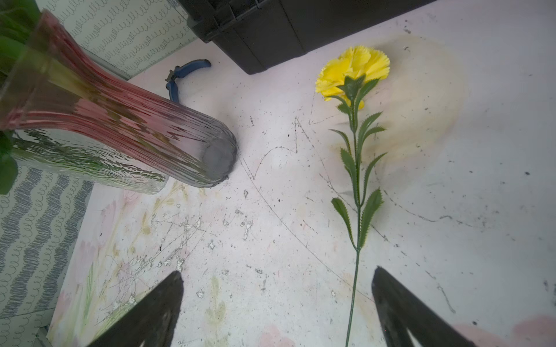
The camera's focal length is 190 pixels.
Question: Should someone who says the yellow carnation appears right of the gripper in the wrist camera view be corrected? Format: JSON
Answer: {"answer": "no"}

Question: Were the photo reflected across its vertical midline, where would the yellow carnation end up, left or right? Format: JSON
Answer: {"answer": "left"}

